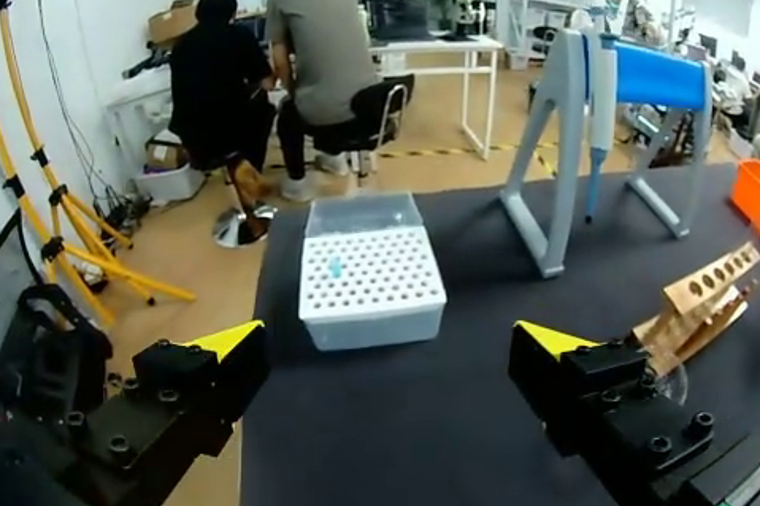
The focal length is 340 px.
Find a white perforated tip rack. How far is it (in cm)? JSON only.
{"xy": [372, 289], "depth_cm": 29.7}
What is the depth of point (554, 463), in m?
0.201
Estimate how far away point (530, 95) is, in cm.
247.0
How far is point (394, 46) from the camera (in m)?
1.573
